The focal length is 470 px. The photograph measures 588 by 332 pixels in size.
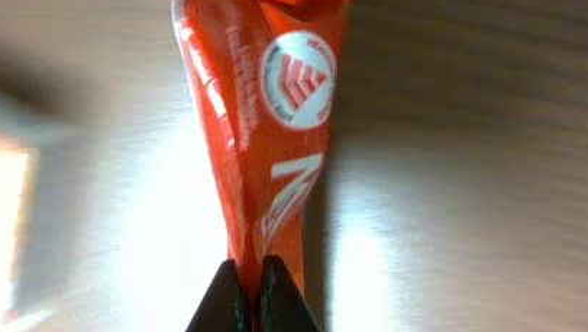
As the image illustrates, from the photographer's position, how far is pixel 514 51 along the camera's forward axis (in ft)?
0.333

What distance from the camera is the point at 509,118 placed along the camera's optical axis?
10.6 centimetres

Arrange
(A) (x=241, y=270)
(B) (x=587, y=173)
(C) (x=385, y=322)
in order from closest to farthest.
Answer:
(A) (x=241, y=270) → (B) (x=587, y=173) → (C) (x=385, y=322)

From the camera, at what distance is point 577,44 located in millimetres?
99

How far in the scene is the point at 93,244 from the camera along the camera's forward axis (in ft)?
0.446

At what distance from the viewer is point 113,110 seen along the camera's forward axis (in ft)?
0.394

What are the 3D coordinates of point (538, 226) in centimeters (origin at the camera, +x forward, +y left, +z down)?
(11.4, -5.5, 1.3)

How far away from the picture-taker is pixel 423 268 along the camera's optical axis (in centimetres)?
12.2

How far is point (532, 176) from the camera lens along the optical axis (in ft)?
0.360

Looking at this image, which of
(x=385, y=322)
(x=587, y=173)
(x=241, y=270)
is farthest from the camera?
(x=385, y=322)

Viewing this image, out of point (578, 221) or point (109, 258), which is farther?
point (109, 258)

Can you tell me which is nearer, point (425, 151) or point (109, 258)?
point (425, 151)

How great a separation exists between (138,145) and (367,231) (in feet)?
0.207

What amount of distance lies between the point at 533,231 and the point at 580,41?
0.043m

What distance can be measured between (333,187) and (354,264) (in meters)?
0.021

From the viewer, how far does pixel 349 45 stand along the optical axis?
10.6cm

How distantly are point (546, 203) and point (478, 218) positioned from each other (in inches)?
0.57

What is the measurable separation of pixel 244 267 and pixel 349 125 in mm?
43

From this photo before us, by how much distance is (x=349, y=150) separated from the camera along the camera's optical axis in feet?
0.374

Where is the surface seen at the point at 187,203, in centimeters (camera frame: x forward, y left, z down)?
(12.6, 2.9, 1.0)

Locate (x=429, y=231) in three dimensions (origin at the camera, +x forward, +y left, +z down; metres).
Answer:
(0.118, -0.032, 0.015)

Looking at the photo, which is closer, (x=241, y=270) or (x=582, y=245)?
(x=241, y=270)
